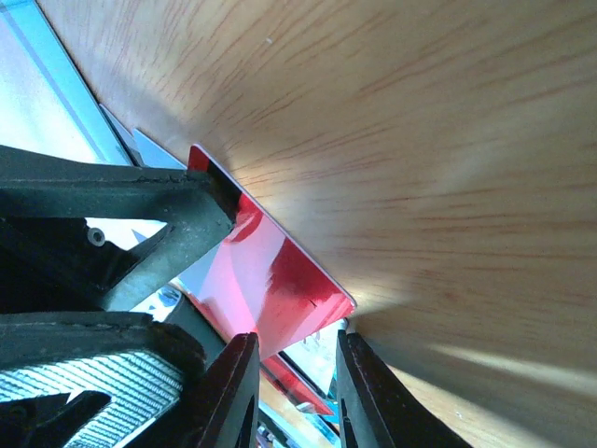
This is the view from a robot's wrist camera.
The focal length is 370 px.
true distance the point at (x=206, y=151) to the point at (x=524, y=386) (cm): 8
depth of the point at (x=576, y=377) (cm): 5
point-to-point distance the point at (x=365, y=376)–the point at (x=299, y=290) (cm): 3
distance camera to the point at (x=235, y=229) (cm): 10
